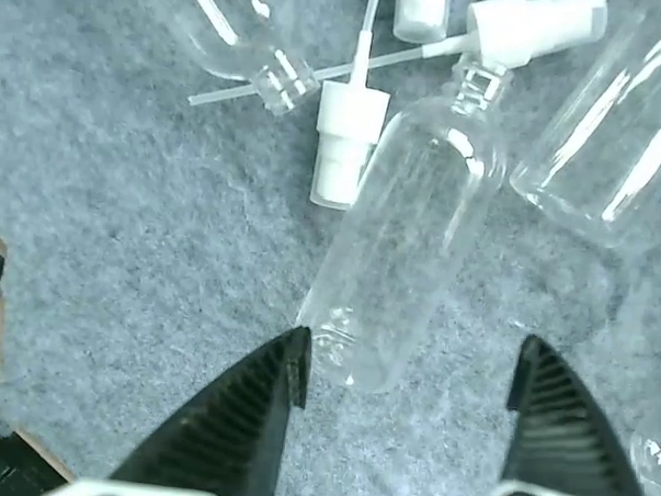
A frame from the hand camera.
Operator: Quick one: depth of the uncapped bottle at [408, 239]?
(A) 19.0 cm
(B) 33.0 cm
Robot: (A) 19.0 cm
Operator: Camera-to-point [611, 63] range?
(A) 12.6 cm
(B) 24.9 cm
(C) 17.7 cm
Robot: (C) 17.7 cm
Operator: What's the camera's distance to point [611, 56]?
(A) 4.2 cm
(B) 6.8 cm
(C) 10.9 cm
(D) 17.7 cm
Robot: (D) 17.7 cm
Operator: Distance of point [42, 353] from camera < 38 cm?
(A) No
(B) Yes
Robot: (B) Yes
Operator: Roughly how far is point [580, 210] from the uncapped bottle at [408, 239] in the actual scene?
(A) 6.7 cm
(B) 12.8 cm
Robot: (A) 6.7 cm
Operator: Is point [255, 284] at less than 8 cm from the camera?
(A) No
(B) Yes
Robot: (A) No
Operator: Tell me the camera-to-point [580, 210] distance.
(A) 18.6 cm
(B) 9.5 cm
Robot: (A) 18.6 cm
